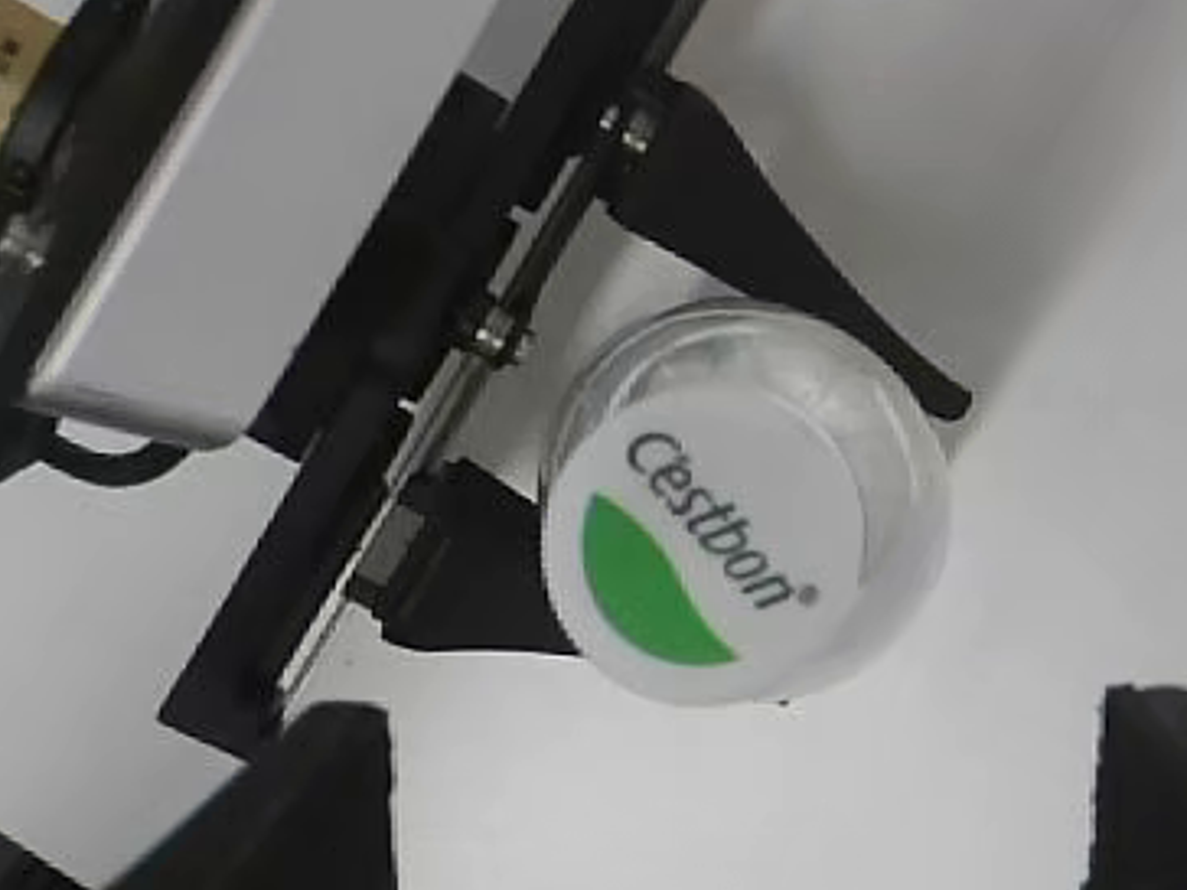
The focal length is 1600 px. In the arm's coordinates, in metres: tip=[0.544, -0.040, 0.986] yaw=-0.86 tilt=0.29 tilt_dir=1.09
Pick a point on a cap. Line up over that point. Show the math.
Cap: at (728, 549)
Where the gripper would land: (769, 717)
Error right in the image ≈ -0.004 m
Error up in the image ≈ 0.015 m
Image right, in the arm's axes = (cos(yaw), sin(yaw)) = (cos(-0.86), sin(-0.86)) = (0.652, -0.758)
Image up, in the arm's axes = (-sin(yaw), cos(yaw)) = (0.758, 0.652)
Move = error right × image right + error up × image up = -0.004 × (0.652, -0.758) + 0.015 × (0.758, 0.652) = (0.009, 0.013) m
Target = tip + move = (0.544, -0.040) + (0.009, 0.013) = (0.553, -0.027) m
Distance to move = √(0.009² + 0.013²) = 0.016 m
Already lined up (within 0.02 m)? 0.016 < 0.02, so yes
